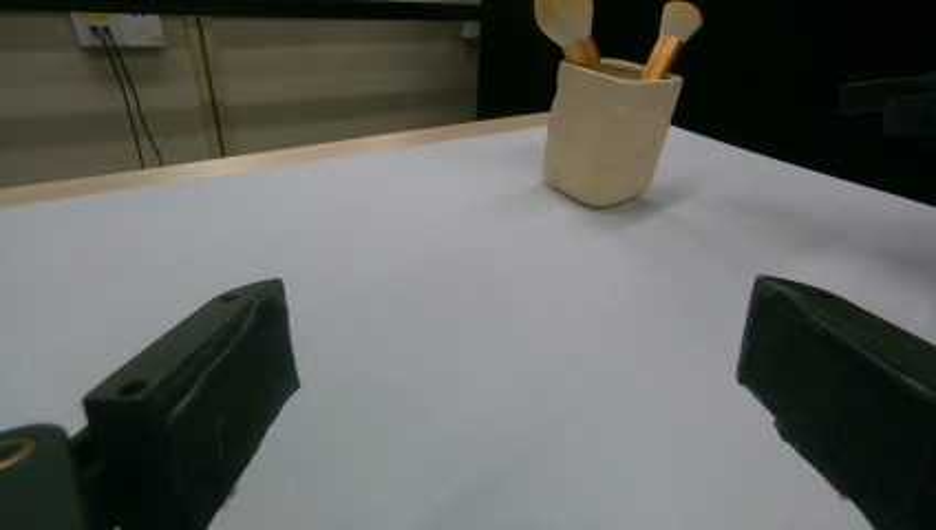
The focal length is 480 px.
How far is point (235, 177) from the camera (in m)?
0.40
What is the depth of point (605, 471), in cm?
20.1
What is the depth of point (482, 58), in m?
1.41
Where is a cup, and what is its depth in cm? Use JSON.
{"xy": [612, 109], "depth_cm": 36.8}
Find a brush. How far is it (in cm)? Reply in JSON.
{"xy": [570, 27], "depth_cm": 37.1}
